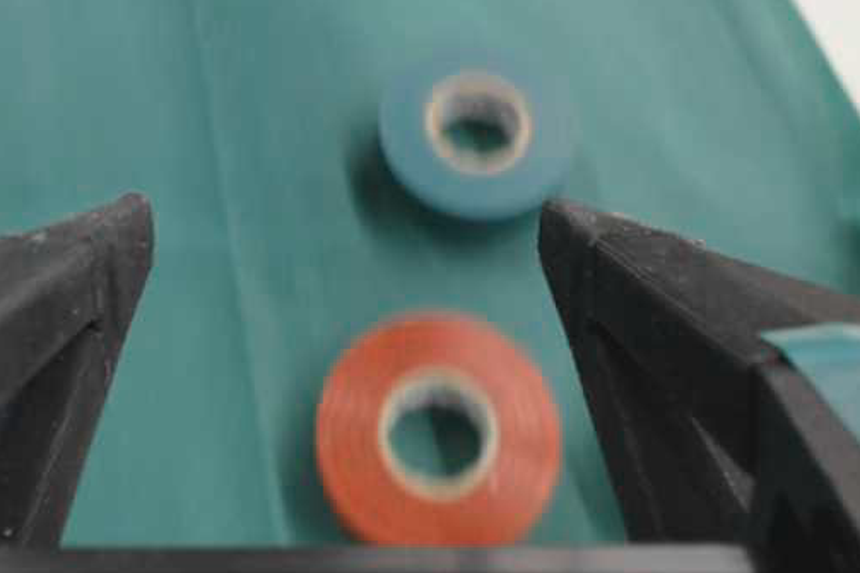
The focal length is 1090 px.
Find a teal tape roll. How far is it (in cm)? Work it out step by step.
Pixel: (477, 132)
Edge pixels: (382, 136), (573, 136)
Size in the image = 573 - 382 = 191 px
Physical size: about 6.8 cm
Distance = focal length * physical size / size in the image = 1090 * 6.8 / 191 = 38.8 cm
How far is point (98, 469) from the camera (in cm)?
33.9
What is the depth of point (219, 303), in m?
0.37
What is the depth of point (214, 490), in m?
0.34
